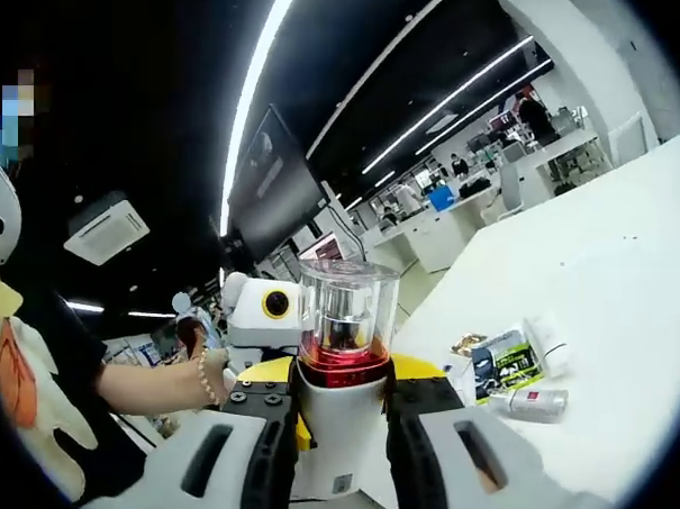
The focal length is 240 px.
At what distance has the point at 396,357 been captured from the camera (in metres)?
0.097

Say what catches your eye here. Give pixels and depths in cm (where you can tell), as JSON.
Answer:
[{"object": "sachet", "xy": [504, 363], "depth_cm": 30.3}, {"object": "table", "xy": [616, 275]}]

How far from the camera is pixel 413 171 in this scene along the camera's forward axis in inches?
209.21

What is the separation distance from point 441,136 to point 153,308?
26.688 feet

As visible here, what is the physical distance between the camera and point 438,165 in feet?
16.753

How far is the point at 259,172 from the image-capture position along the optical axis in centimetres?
75.3

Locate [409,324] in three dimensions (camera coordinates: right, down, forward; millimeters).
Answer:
(219, 220, 705)

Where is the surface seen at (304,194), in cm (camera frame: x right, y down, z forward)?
(-10.0, -16.6, 64.4)

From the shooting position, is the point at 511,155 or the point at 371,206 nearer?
the point at 511,155

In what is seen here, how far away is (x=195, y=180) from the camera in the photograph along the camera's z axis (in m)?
2.596

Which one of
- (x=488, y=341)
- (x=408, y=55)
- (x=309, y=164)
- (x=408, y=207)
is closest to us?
(x=488, y=341)

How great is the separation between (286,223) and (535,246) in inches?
32.10

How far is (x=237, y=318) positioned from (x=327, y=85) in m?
3.110

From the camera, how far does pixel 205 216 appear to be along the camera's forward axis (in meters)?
3.472

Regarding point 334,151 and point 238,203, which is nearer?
point 238,203

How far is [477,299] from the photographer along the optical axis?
0.570 m

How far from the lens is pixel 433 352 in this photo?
49.2 cm

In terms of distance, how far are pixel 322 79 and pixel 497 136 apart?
12.711ft
